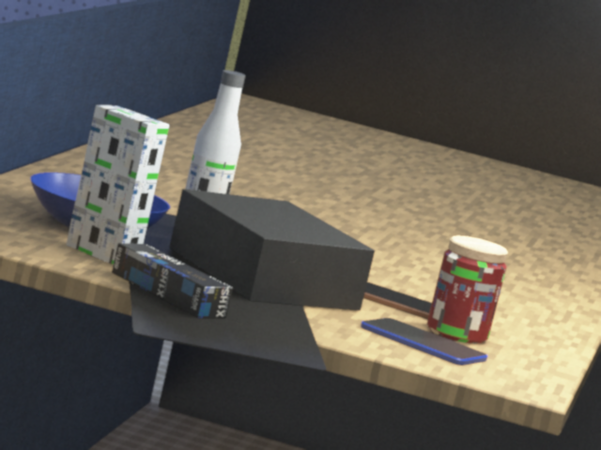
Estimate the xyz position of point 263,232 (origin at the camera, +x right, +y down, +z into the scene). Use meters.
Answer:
(-0.046, 0.009, 2.903)

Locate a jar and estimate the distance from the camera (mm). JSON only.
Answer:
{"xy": [468, 290], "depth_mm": 2916}

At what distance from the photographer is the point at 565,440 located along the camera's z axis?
4558mm

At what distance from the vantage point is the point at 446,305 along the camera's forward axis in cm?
292.9

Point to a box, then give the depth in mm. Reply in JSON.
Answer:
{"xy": [172, 280], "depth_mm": 2776}

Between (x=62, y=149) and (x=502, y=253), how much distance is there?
39.14 inches

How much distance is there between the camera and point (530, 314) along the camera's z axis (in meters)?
3.191

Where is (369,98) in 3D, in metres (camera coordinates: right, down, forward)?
(0.134, -0.245, 4.546)

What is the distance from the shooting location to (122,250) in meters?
2.848

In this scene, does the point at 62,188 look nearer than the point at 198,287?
No

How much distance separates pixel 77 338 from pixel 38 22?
830 millimetres

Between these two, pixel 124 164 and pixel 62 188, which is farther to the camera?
pixel 62 188

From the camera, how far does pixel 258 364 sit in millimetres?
4672

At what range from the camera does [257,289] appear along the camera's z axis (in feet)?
9.462

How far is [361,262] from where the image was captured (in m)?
2.947

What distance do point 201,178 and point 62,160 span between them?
17.15 inches

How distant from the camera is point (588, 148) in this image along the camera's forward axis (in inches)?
175.89

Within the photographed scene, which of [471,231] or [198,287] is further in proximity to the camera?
[471,231]

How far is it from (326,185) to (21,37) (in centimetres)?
68.1
